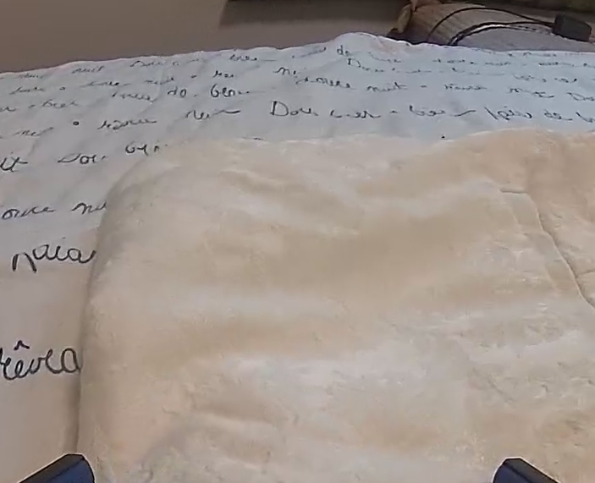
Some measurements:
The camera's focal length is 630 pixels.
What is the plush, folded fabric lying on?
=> It is lying on a pale sheet printed with handwriting-style words.
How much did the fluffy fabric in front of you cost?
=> Can't tell from a photo.
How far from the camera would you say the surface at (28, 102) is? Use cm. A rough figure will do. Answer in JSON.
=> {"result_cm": 47}
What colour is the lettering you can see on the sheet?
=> The lettering is dark, close to black.
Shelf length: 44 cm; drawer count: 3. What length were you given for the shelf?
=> 44 cm
